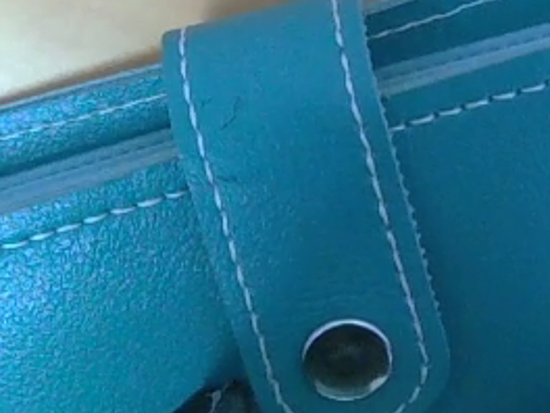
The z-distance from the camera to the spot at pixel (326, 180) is 0.08 m.
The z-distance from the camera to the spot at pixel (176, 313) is 0.09 m.
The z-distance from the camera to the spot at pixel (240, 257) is 0.08 m.
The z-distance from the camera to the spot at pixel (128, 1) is 0.10 m.
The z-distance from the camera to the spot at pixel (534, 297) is 0.09 m.
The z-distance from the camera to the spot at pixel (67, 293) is 0.09 m.
